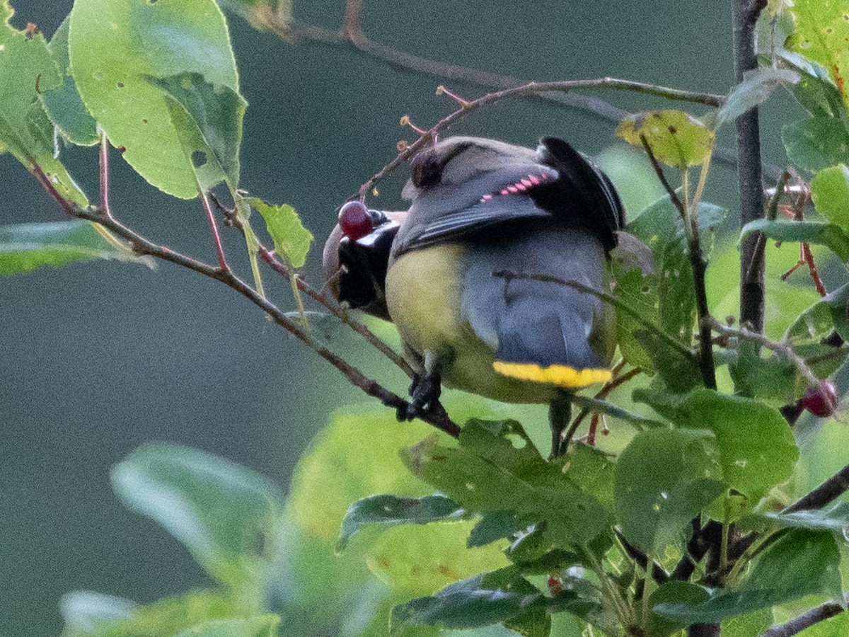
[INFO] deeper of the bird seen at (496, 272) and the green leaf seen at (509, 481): The bird.
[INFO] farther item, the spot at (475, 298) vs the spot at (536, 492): The spot at (475, 298).
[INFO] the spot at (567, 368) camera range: 43.5 cm.
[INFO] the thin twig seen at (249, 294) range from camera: 39.6 cm.
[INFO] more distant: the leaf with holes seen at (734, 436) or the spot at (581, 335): The spot at (581, 335).
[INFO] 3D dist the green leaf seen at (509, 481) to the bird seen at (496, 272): 10.3 cm.
